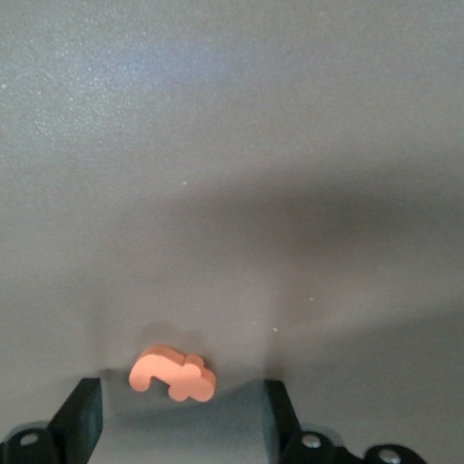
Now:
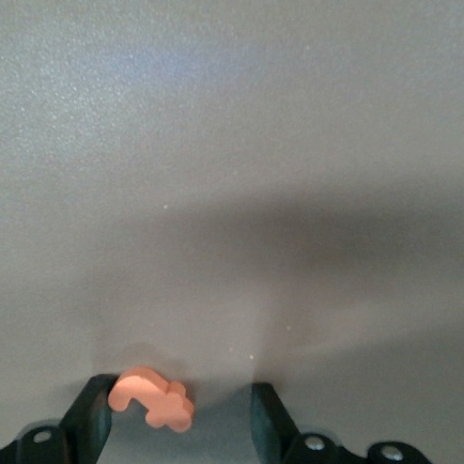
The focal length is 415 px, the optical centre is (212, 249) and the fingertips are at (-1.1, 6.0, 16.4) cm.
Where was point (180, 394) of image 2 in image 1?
[198, 367]
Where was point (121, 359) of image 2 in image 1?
[141, 338]
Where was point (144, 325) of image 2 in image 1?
[164, 303]
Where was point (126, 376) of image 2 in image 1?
[144, 356]
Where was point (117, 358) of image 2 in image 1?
[137, 337]
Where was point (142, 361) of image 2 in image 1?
[160, 339]
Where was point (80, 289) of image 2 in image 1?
[104, 269]
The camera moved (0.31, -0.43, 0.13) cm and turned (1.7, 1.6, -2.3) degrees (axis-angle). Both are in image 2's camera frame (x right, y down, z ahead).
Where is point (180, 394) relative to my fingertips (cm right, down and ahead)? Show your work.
Same point in image 1: (198, 367)
Lens distortion: small
With the camera's turn undone = (198, 367) rotated by (-1.7, -1.6, 2.3) degrees = (181, 380)
Disparity in y = 380 - 394 = -14 px
Pixels from centre = 380 - 249 = 131 px
Depth = (focal length * move down - pixels from centre * move ahead) / disparity = (415 * (-0.43) - 131 * 0.13) / (-14) = (-178.45 - 17.03) / (-14) = -195.48 / (-14) = 14.0 cm
Right of the camera = (x - centre x) * depth / focal length = (180 - 212) * 14.0 / 415 = -1.1 cm
Down from the camera = (y - centre y) * depth / focal length = (394 - 249) * 14.0 / 415 = 4.9 cm
Offset = (right, down, depth) - fingertips = (-1.1, 4.9, 14.0) - (-1.1, 6.0, 16.4) = (0.0, -1.1, -2.4) cm
Between the fingers? maybe
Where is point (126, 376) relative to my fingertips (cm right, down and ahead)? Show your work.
Same point in image 1: (144, 356)
Lens distortion: small, but the point shifts too little to triangulate reliably
Estimated depth ~ 14.4 cm
Right of the camera = (x - centre x) * depth / focal length = (126 - 212) * 14.4 / 415 = -3.0 cm
Down from the camera = (y - centre y) * depth / focal length = (376 - 249) * 14.4 / 415 = 4.4 cm
Offset = (right, down, depth) - fingertips = (-3.0, 4.4, 14.4) - (-1.1, 6.0, 16.4) = (-1.9, -1.6, -2.0) cm
Between the fingers? maybe
